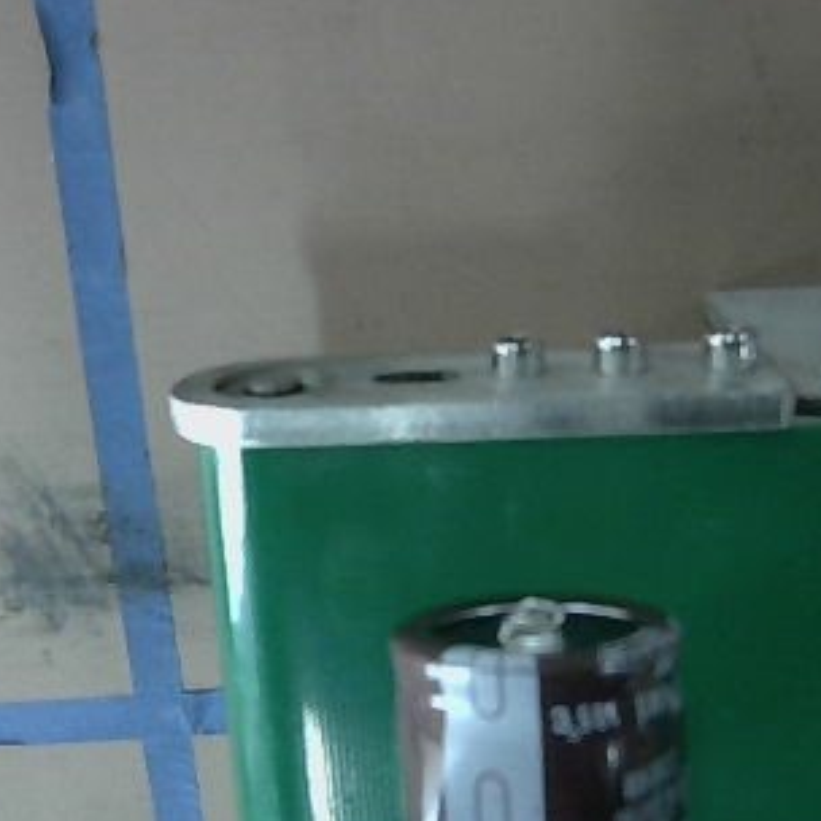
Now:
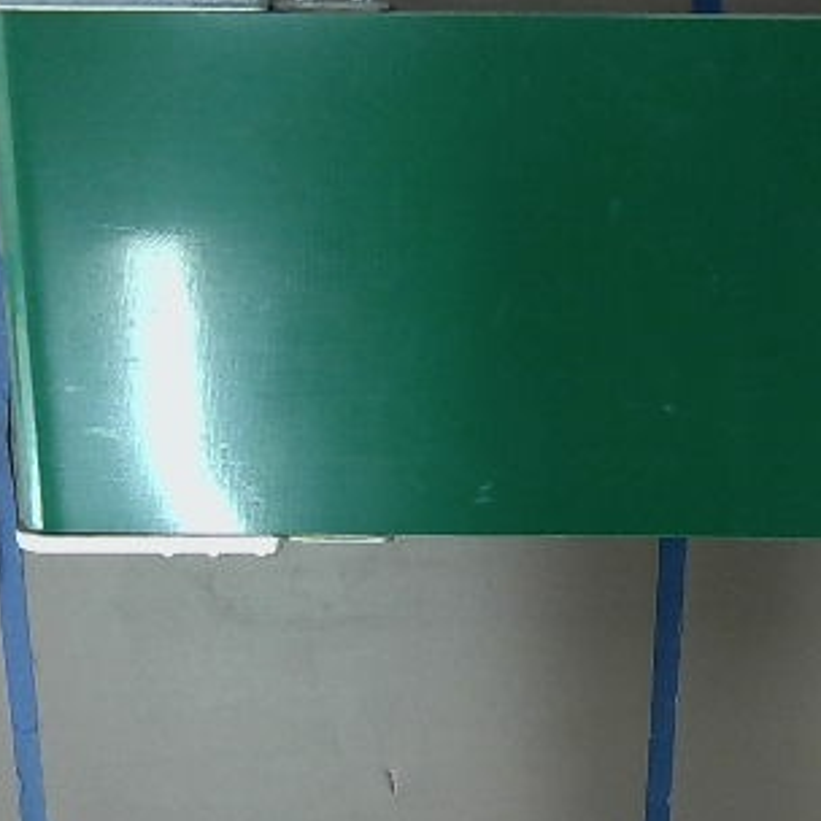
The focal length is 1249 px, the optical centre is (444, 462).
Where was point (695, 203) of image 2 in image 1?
out of view
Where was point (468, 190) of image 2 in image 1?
out of view
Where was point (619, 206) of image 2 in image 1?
out of view
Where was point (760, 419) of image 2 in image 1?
out of view
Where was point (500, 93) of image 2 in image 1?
out of view
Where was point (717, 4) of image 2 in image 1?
out of view
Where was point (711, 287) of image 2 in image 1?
out of view
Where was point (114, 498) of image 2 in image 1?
out of view
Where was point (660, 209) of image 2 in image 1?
out of view
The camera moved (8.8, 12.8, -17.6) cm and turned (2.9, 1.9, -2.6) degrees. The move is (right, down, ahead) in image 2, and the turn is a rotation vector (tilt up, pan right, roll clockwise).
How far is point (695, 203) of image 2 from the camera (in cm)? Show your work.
In image 1: out of view, so can't triangulate
Depth ≈ 35.5 cm
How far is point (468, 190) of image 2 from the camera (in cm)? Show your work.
In image 1: out of view, so can't triangulate
Depth ≈ 35.4 cm
